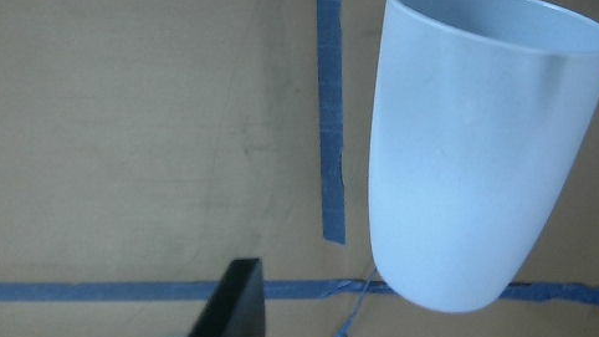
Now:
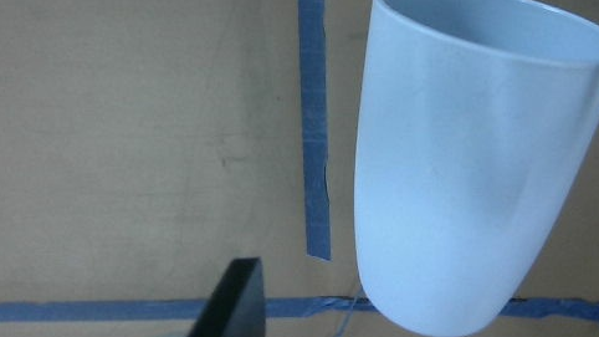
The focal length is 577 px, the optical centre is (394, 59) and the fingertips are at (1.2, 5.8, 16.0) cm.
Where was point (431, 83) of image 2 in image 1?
[441, 73]
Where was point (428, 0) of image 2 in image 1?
out of view
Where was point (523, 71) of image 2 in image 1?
[525, 61]
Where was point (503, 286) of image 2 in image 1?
[507, 263]
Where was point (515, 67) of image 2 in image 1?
[517, 58]
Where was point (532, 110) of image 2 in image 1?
[532, 96]
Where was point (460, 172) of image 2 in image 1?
[466, 155]
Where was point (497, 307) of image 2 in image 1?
[503, 284]
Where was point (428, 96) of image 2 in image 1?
[438, 84]
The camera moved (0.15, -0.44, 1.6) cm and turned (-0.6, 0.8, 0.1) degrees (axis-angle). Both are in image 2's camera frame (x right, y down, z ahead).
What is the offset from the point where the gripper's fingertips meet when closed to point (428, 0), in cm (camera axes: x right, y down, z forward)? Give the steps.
In image 1: out of view, so can't triangulate
Depth ≈ 21.3 cm
Right of the camera = (x - centre x) · depth / focal length = (428 - 394) · 21.3 / 577 = 1.3 cm
Down from the camera = (y - centre y) · depth / focal length = (0 - 59) · 21.3 / 577 = -2.2 cm
From the fingertips = (right, down, depth) - fingertips = (1.3, -2.2, 21.3) - (1.2, 5.8, 16.0) = (0.1, -8.0, 5.3) cm
Would the fingertips close on that exact spot? no
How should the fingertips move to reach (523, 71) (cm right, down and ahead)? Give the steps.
In image 1: (525, 61)
Lens distortion: small
With the camera's turn undone = (525, 61) rotated by (0.6, -0.8, -0.1) degrees = (517, 55)
Disparity in y = 55 - 71 = -16 px
Pixels from centre = 55 - 59 = -4 px
Depth = (focal length · move down - pixels from centre · move ahead) / disparity = (577 · (-0.44) - (-4) · 1.6) / (-16) = (-253.88 - (-6.4)) / (-16) = -247.48 / (-16) = 15.5 cm
Right of the camera = (x - centre x) · depth / focal length = (523 - 394) · 15.5 / 577 = 3.5 cm
Down from the camera = (y - centre y) · depth / focal length = (71 - 59) · 15.5 / 577 = 0.3 cm
From the fingertips = (right, down, depth) - fingertips = (3.5, 0.3, 15.5) - (1.2, 5.8, 16.0) = (2.3, -5.5, -0.5) cm
Would the fingertips close on that exact spot? no
